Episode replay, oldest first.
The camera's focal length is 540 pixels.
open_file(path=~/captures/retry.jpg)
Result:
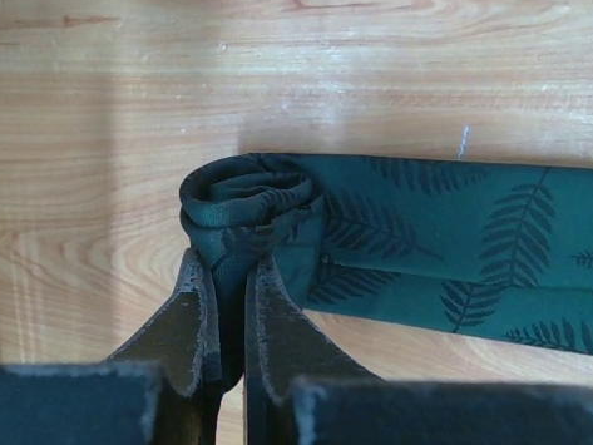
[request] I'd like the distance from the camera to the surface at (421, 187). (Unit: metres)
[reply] Close to 0.155 m.
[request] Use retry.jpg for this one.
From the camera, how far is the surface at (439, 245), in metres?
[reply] About 0.157 m from the camera.
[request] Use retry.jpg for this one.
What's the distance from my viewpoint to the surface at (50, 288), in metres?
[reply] 0.202 m, roughly.
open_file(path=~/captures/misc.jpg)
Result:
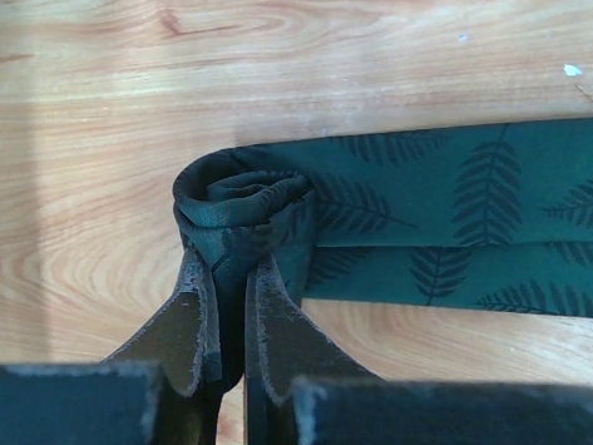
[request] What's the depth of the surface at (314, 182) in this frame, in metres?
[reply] Estimated at 0.162 m.
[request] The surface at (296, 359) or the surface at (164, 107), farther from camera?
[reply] The surface at (164, 107) is further away.
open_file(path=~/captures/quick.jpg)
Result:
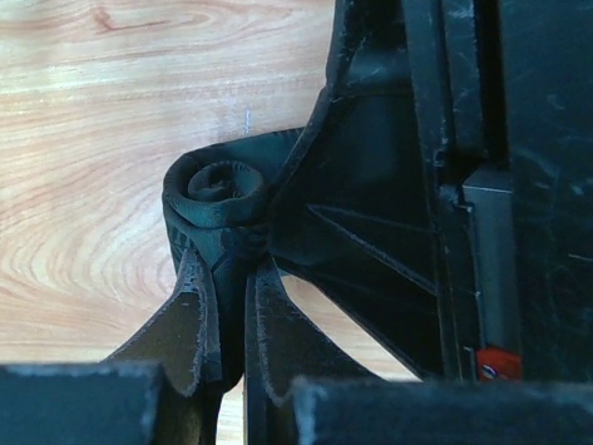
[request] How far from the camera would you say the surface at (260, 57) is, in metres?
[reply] Around 0.181 m.
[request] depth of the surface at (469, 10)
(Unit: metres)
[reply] That's 0.068 m.
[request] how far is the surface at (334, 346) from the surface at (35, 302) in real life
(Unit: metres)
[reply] That's roughly 0.163 m.
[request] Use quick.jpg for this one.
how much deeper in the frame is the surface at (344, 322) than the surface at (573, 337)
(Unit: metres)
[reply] About 0.123 m further away.
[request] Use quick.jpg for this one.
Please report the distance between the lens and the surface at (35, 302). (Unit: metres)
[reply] Looks like 0.207 m.
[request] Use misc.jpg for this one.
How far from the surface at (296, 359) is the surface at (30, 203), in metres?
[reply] Roughly 0.160 m.
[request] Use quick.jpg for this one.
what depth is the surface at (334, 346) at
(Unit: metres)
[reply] Roughly 0.087 m from the viewpoint.
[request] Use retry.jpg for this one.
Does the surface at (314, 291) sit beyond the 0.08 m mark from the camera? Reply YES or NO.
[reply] YES
